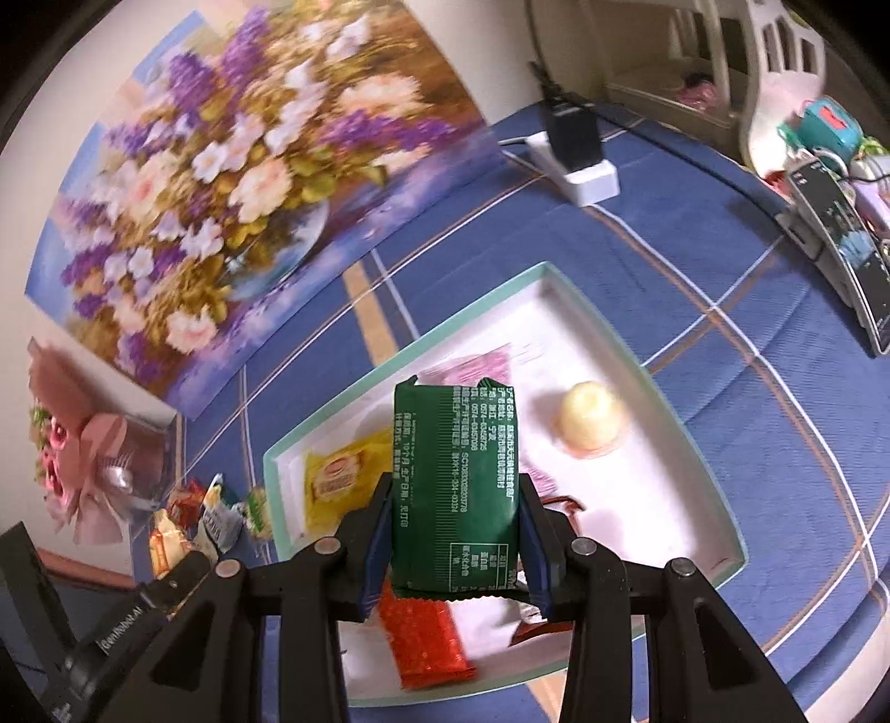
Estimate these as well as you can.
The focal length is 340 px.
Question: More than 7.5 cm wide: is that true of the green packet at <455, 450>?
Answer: no

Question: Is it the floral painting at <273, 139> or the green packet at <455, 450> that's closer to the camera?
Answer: the green packet

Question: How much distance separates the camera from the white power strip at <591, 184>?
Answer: ~9.6 in

